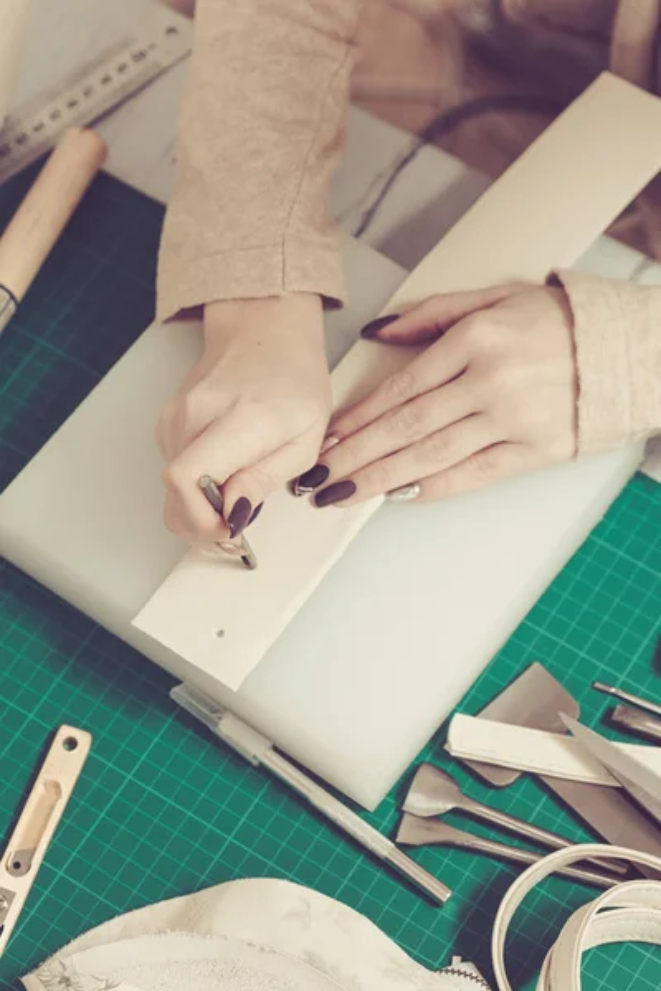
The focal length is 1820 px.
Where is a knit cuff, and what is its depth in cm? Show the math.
Position in the image: (250, 275)
Edge pixels: (157, 284), (341, 265)
Apparent size = √((341 − 157)² + (284 − 265)²) = 185 px
Physical size ≈ 8.9 cm
Depth = focal length × physical size ÷ apparent size = 1820 × 8.9 ÷ 185 = 87.6 cm
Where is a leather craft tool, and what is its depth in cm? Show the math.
Position in the image: (303, 788)
Edge pixels: (177, 686), (448, 897)
Apparent size = √((448 − 177)² + (897 − 686)²) = 343 px
Physical size ≈ 17.0 cm
Depth = focal length × physical size ÷ apparent size = 1820 × 17.0 ÷ 343 = 90.2 cm
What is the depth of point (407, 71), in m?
1.043
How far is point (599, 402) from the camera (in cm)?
86.2
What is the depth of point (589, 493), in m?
0.913
